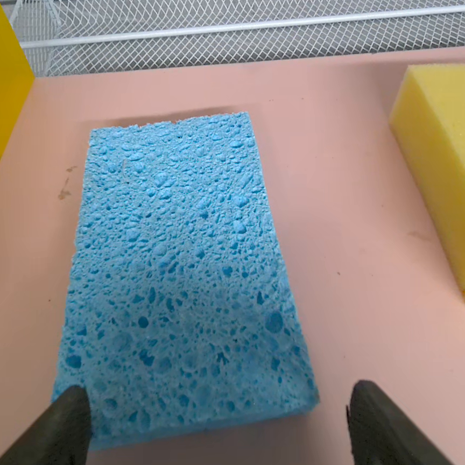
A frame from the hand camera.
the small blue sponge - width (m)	0.072
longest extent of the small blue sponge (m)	0.118
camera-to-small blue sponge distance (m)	0.107
